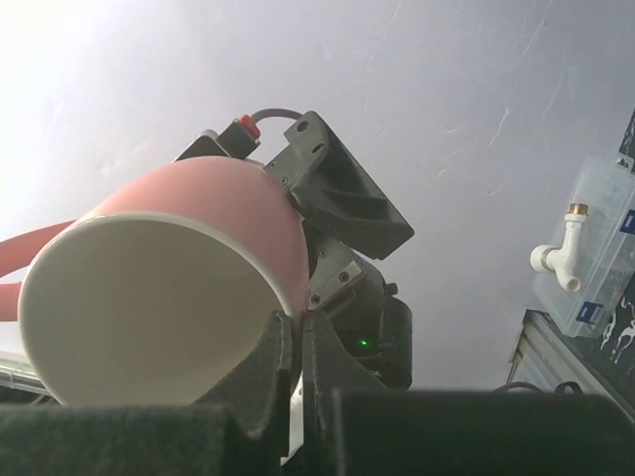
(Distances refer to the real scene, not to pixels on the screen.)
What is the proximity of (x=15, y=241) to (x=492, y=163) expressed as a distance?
0.679m

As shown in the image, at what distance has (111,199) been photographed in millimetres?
134

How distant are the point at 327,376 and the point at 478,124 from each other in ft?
2.288

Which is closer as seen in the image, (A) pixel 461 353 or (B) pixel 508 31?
(B) pixel 508 31

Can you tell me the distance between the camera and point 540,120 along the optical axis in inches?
28.14

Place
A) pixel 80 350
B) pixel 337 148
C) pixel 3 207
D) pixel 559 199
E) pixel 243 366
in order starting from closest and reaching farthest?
pixel 243 366, pixel 80 350, pixel 337 148, pixel 559 199, pixel 3 207

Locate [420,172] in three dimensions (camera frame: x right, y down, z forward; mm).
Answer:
(154, -98, 744)

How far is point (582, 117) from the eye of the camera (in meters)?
0.710

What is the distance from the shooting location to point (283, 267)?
135mm

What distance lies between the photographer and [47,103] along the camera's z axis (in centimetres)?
74.8

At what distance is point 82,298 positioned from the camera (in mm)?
151

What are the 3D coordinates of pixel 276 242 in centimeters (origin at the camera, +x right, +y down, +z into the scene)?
(-1.2, 0.1, 13.9)

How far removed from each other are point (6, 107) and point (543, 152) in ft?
2.671

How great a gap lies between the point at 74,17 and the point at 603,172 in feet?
2.450

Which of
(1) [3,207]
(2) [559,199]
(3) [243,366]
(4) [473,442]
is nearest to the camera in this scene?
(4) [473,442]

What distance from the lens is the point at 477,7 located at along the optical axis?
0.681 m

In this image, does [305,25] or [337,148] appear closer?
[337,148]

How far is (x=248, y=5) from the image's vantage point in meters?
0.696

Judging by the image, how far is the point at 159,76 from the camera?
728 millimetres

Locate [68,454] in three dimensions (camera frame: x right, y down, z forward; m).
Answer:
(-0.016, 0.014, 0.030)

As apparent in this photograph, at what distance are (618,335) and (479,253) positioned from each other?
0.240 metres

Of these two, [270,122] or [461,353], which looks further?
[461,353]

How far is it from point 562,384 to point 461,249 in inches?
9.33
